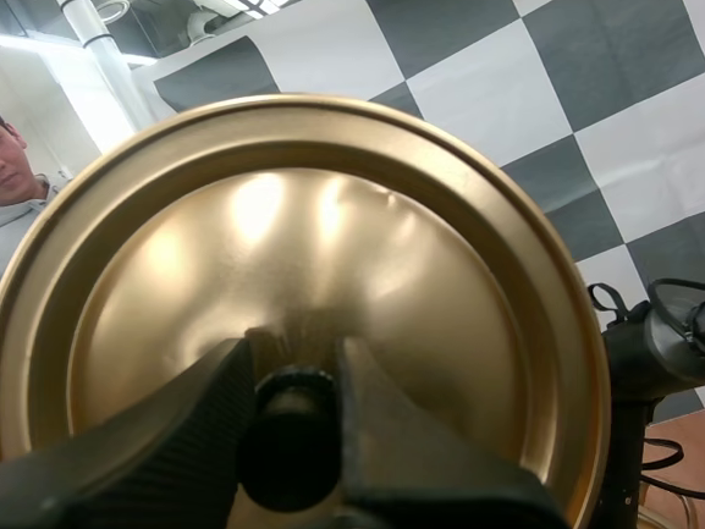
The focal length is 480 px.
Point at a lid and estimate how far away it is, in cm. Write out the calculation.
Pixel: (310, 220)
Edge pixels: (12, 264), (597, 326)
Span in pixels = √((597 - 12)² + (326 - 264)²) = 588 px
True span ≈ 17.5 cm
Distance = focal length × true span / span in pixels = 480 × 17.5 / 588 = 14.3 cm
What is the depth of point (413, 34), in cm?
61.0
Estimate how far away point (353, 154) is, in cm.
14.6
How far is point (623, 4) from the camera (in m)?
0.55
